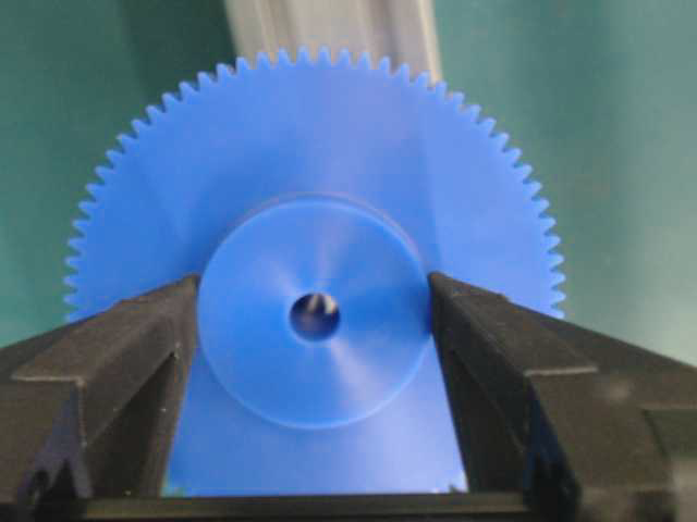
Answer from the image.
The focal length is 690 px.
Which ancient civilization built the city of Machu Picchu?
The Inca civilization built Machu Picchu.
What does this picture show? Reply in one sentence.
A blue plastic gear with a raised round hub and a central hole is held between two dark gripper fingers, with a green surface and a light metallic bar behind it.
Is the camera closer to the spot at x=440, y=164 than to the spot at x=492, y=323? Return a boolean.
False
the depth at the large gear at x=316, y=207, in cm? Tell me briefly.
That's 14.6 cm.
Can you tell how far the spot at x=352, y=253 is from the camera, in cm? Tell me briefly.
Looks like 14.9 cm.
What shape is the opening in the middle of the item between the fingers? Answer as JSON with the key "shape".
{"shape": "round"}
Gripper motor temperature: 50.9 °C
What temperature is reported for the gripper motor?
50.9 °C
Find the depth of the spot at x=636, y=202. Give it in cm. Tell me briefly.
Estimated at 23.6 cm.
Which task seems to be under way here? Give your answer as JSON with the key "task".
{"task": "gripping a gear by its hub"}
